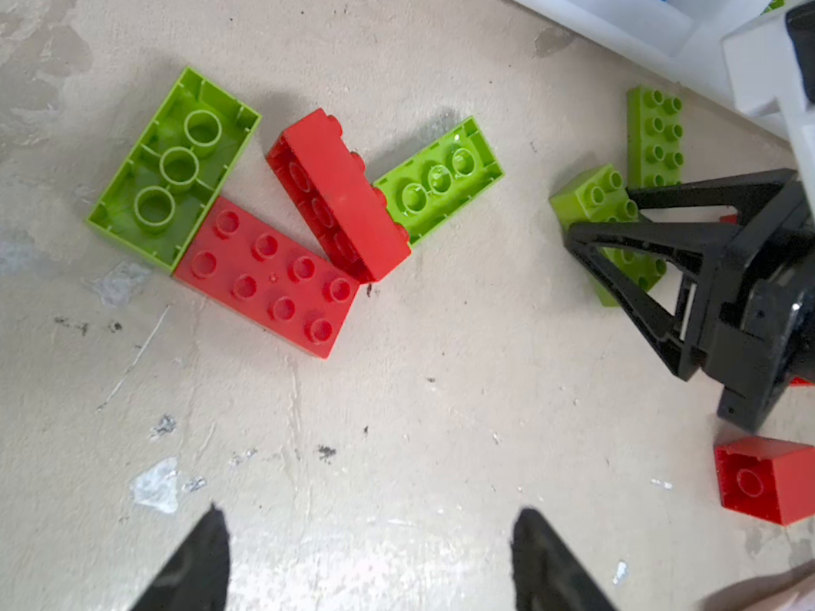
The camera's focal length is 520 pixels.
From the camera's view, does the lime green lego at (595, 199) add to the count of things on the gripper's left side?
[A] no
[B] yes
A
Is the sign of range_to(the lime green lego at (595, 199)) minus range_to(the lime green studded plastic brick at (165, 186)) positive or negative?
[A] positive
[B] negative
A
Using pixel coordinates with the origin at the top-left corner, does the lime green lego at (595, 199) have a larger x value than the lime green studded plastic brick at (165, 186)?
[A] yes
[B] no
A
If someone wrongly assumed the lime green lego at (595, 199) and the lime green studded plastic brick at (165, 186) were equally far from the camera, would they overestimate or underestimate how big the lime green lego at (595, 199) is compared with the lime green studded plastic brick at (165, 186)?
[A] overestimate
[B] underestimate
B
